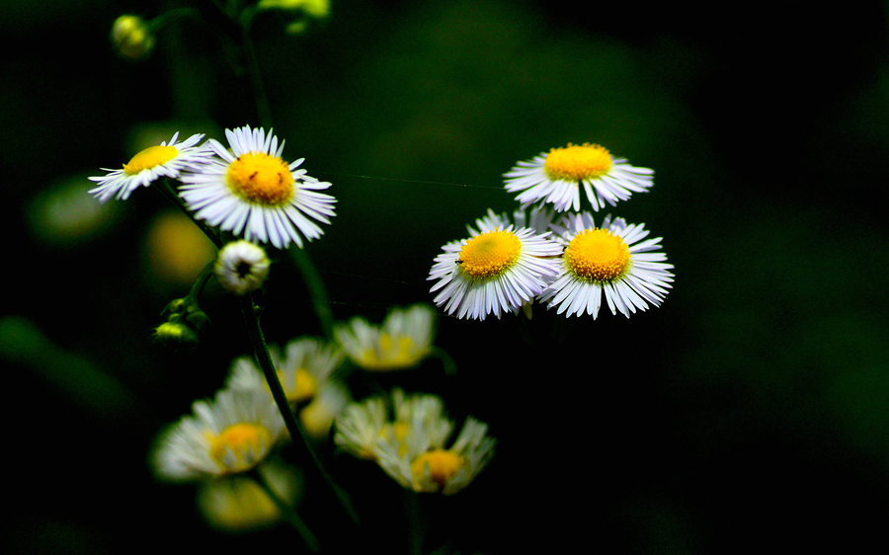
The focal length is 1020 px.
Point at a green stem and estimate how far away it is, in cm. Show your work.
Position in the image: (283, 399)
Edge pixels: (240, 298), (357, 523)
Size in the image = sqrt((357 - 240)^2 + (523 - 298)^2) = 254 px
Actual size: about 2.7 cm
Depth = focal length * actual size / size in the image = 1020 * 2.7 / 254 = 10.8 cm
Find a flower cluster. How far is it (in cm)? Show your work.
Position in the image: (232, 185)
Edge pixels: (92, 177), (333, 206)
Size in the image = sqrt((333 - 92)^2 + (206 - 177)^2) = 243 px
Actual size: about 2.8 cm
Depth = focal length * actual size / size in the image = 1020 * 2.8 / 243 = 11.8 cm
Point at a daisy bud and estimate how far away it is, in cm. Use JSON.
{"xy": [242, 267], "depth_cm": 10.6}
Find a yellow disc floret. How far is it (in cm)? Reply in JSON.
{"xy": [578, 162], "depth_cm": 13.9}
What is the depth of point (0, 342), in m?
0.17
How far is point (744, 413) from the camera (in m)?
0.19
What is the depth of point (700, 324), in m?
0.21
